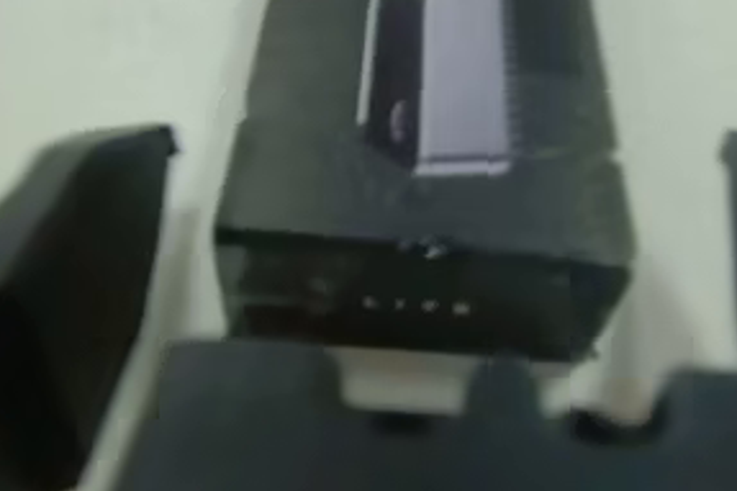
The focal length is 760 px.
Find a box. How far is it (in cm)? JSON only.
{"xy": [422, 199], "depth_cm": 9.8}
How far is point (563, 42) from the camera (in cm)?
12.1
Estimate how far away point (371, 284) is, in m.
0.098
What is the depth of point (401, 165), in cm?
10.1
